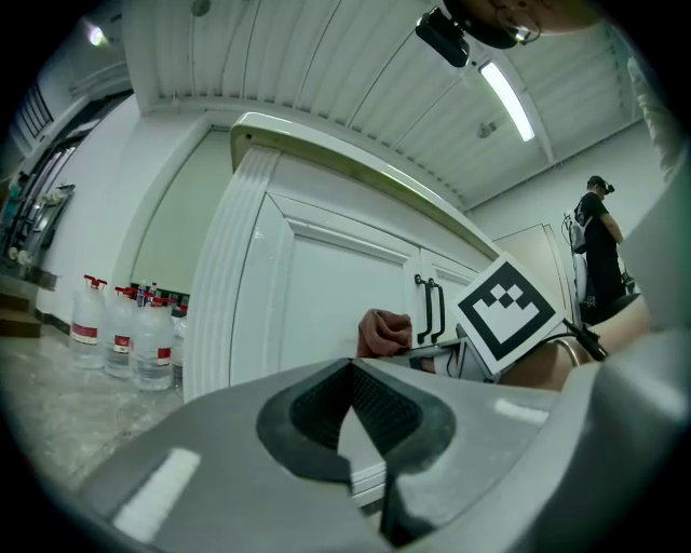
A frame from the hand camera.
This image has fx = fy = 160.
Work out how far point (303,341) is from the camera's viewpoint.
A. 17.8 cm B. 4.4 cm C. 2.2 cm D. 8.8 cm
A
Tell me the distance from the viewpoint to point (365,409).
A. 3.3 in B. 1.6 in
A
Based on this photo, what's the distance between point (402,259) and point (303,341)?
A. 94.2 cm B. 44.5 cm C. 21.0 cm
C
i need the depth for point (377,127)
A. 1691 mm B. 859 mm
A
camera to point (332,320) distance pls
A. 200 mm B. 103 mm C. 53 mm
A
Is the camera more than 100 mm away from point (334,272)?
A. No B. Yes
B
